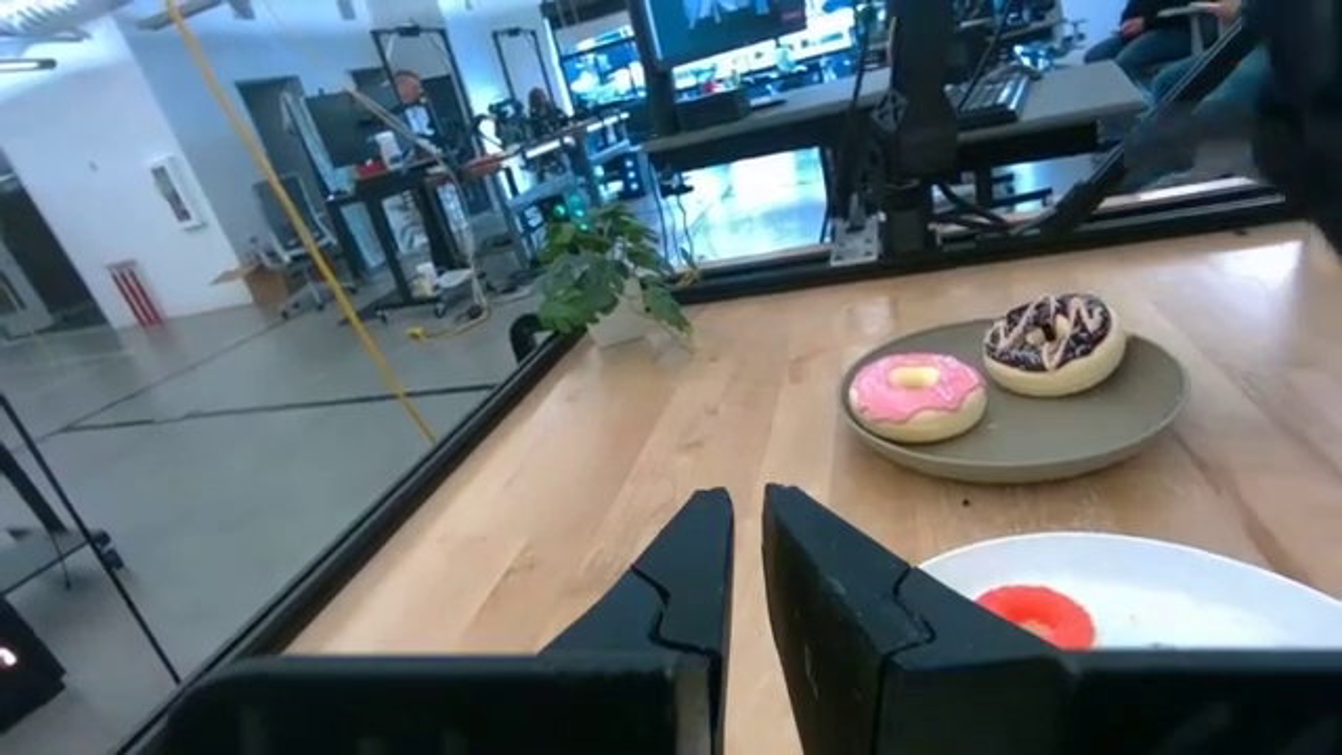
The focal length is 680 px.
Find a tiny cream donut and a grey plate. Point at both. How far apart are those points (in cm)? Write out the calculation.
Tiny cream donut: pixel (915, 391), depth ≈ 42.5 cm
Grey plate: pixel (1041, 439), depth ≈ 39.9 cm
Difference across the image ≈ 7.2 cm
Depth difference = 42.5 − 39.9 = 2.6 cm
Distance = √(difference across the image² + depth difference²) = √(7.2² + 2.6²) = 7.7 cm
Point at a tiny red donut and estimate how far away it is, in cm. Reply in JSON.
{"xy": [1032, 607], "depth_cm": 27.1}
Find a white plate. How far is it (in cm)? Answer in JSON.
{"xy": [1166, 594], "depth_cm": 27.5}
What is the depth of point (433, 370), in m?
3.142
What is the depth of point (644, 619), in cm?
6.4
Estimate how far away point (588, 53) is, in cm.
410.4
